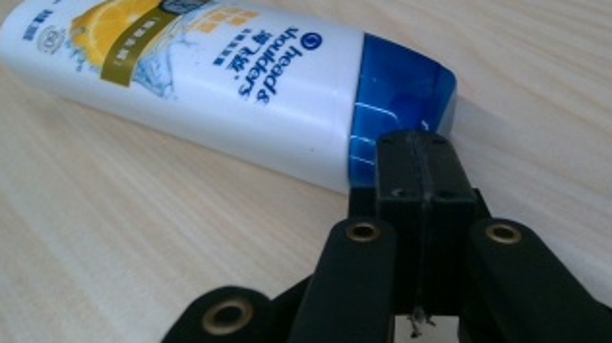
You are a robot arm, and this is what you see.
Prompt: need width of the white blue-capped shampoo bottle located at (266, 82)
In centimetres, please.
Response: Best guess: 5.2 centimetres.

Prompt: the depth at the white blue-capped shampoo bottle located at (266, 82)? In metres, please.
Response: Maybe 0.127 metres.

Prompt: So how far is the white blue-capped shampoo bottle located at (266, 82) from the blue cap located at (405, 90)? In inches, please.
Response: I'd say 1.7 inches.

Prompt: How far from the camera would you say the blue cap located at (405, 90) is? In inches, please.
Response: Somewhere near 4.3 inches.

